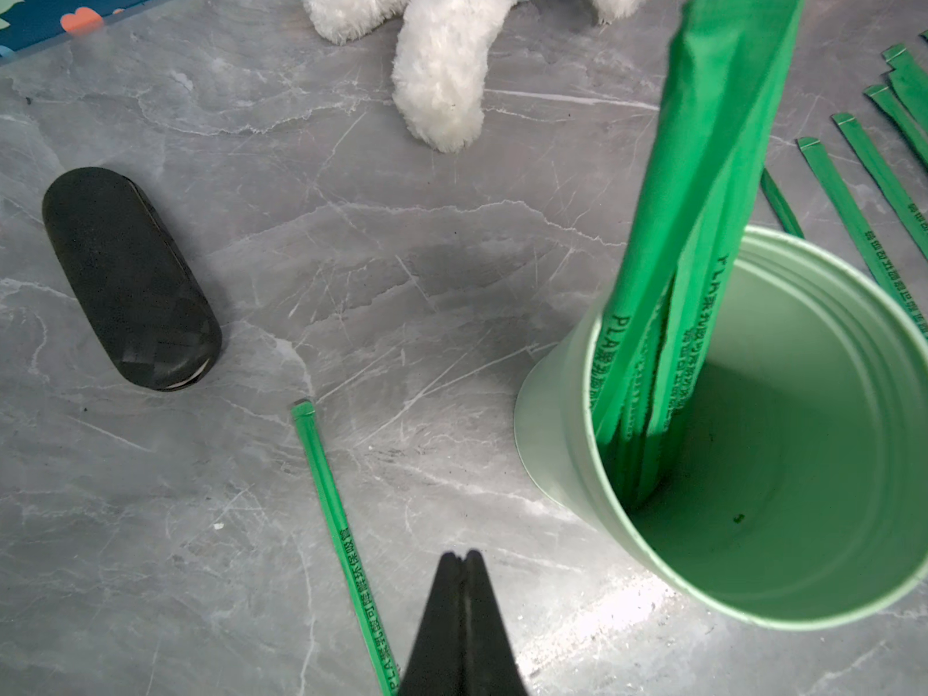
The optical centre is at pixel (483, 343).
**Question:** quick one: x, y, z of the white plush toy from the camera in centimetres? axes x right, y up, z backward.
**Answer:** (-1.1, 18.8, -24.4)

